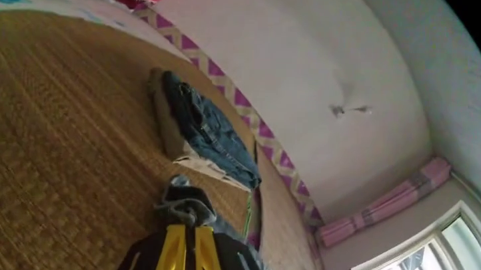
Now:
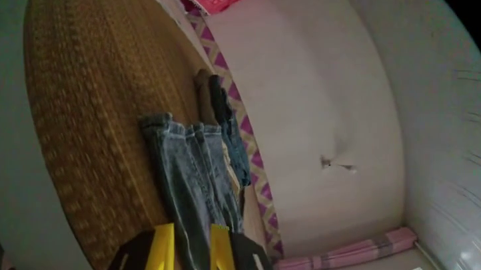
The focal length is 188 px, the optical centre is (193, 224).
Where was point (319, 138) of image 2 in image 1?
[322, 87]
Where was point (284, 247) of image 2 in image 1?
[321, 212]
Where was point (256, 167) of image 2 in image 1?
[266, 139]
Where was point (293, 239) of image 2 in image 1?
[329, 201]
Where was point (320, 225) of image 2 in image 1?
[352, 179]
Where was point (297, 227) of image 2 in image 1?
[328, 188]
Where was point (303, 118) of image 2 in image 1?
[297, 70]
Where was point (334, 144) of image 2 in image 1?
[340, 88]
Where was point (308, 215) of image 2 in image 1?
[336, 172]
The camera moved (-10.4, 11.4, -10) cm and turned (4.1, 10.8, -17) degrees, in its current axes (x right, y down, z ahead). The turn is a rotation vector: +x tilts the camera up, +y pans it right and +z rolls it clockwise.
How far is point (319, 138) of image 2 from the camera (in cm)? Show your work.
Same point in image 1: (322, 87)
Lens distortion: too large to triangulate
Estimated depth ~ 173.7 cm
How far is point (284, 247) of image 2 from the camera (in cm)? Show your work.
Same point in image 1: (321, 212)
Lens distortion: too large to triangulate
Estimated depth ~ 251.1 cm
